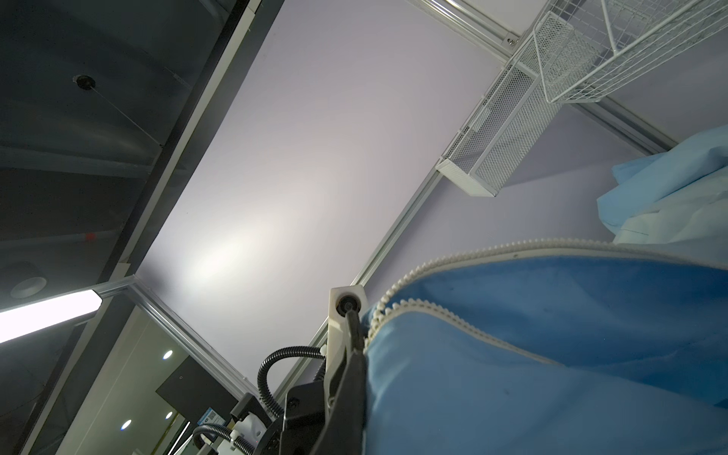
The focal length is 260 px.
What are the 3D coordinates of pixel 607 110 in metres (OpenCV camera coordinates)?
(0.492, -0.208, 0.520)

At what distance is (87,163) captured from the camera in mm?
1814

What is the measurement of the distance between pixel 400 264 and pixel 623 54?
0.487 m

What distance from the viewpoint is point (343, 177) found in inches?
25.02

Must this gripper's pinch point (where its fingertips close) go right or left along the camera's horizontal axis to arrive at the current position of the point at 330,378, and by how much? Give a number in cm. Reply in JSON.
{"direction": "left", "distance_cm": 2.1}

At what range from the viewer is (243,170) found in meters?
0.684

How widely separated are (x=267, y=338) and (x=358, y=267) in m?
0.322

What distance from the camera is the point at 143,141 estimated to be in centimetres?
206.9

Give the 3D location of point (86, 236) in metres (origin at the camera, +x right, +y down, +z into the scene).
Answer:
(-2.234, 0.128, 2.025)

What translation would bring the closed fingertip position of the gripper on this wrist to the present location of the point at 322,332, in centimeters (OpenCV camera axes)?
(-11.1, 21.8, 55.1)

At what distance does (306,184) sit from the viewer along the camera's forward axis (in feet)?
2.145

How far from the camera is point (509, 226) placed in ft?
1.922

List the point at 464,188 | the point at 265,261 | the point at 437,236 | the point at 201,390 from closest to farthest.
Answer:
1. the point at 464,188
2. the point at 437,236
3. the point at 265,261
4. the point at 201,390

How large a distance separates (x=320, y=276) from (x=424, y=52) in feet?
1.843

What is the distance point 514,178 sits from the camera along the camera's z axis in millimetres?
577

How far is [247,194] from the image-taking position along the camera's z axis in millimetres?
686

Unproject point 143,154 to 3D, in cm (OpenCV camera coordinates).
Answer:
(-184.8, -50.0, 210.0)

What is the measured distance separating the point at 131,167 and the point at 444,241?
101.33 inches

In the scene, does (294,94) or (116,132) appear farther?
(116,132)

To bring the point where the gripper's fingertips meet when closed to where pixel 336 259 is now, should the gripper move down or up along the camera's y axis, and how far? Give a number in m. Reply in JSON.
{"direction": "down", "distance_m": 0.044}

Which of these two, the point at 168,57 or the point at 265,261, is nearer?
the point at 265,261

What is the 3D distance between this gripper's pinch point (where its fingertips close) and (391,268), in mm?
544

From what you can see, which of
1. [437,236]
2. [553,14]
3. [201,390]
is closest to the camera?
[553,14]

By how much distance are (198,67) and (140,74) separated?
38.7 centimetres

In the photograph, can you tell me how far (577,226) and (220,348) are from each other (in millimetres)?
958

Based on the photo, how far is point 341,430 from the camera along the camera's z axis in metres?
0.060

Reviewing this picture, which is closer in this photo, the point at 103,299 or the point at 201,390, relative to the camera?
the point at 103,299
